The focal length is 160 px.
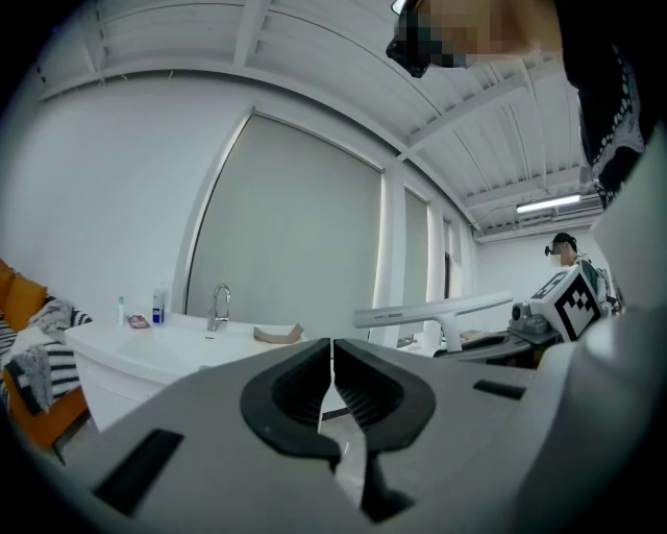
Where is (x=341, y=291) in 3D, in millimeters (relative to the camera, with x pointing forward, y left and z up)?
(1366, -78, -232)

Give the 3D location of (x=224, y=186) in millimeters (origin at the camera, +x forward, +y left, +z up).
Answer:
(986, 819, 602)

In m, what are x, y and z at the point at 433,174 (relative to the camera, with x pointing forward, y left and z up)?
(1.822, -1.422, 1.281)

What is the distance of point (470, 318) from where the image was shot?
2434mm

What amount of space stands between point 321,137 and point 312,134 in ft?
0.345

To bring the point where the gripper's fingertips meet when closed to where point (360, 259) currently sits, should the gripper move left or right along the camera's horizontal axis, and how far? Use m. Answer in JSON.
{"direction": "right", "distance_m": 0.257}

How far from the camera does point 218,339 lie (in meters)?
0.633

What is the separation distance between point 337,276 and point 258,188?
3.214ft

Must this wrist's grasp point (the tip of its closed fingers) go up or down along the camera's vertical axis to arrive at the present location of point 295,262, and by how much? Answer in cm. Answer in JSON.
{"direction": "up", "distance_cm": 7.6}

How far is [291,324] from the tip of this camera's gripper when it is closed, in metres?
1.154

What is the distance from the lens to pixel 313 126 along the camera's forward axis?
1304 mm

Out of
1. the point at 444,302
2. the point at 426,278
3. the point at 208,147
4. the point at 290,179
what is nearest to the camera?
the point at 444,302

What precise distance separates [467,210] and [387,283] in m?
2.512

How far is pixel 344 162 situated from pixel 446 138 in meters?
1.375

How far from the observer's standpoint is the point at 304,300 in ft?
3.963

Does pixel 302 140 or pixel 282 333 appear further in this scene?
pixel 302 140

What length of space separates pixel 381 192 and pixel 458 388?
2005mm

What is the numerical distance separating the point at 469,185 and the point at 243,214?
3268 millimetres

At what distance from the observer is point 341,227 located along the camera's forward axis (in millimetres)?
1426

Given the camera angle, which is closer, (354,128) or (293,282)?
(293,282)

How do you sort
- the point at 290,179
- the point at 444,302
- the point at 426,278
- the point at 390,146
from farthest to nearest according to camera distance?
the point at 426,278, the point at 390,146, the point at 290,179, the point at 444,302

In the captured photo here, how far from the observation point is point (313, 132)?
135.7 cm

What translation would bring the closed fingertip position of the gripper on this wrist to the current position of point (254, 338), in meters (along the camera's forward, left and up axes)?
(0.630, 0.418, -0.335)

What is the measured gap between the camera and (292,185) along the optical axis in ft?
4.077

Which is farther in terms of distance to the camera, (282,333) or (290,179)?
(290,179)

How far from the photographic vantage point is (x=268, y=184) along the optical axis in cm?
114.8

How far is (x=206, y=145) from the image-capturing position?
0.764 meters
